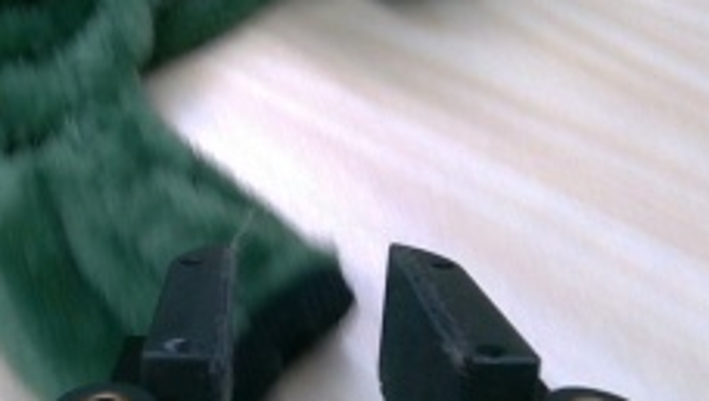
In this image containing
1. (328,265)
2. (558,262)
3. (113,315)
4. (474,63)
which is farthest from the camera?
(474,63)

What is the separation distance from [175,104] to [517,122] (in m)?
0.091

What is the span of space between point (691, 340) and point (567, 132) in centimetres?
5.9

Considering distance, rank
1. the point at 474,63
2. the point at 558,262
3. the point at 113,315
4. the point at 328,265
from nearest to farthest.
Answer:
the point at 113,315, the point at 328,265, the point at 558,262, the point at 474,63

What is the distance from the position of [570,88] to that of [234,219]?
0.101 metres

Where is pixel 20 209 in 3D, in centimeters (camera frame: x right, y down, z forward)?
(-7.2, 0.2, 13.6)

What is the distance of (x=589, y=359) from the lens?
0.151 metres

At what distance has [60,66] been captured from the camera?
0.161 metres

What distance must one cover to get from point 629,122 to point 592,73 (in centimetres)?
1.8

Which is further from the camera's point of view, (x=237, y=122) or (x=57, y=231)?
(x=237, y=122)

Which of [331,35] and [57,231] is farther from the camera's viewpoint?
[331,35]

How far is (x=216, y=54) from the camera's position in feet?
0.638

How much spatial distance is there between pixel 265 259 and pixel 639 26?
136 mm

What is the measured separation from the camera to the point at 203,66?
192mm

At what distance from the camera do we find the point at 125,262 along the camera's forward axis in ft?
0.438

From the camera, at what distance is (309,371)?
145 millimetres

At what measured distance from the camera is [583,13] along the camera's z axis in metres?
0.209

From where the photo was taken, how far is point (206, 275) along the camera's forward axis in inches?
3.46

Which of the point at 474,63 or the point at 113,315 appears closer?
the point at 113,315

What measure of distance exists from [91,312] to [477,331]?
78mm

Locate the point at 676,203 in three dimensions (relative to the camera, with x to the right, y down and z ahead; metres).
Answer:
(0.075, 0.001, 0.175)

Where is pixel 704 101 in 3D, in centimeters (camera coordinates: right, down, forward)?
(8.8, -2.5, 19.3)

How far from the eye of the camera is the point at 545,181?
0.578 ft
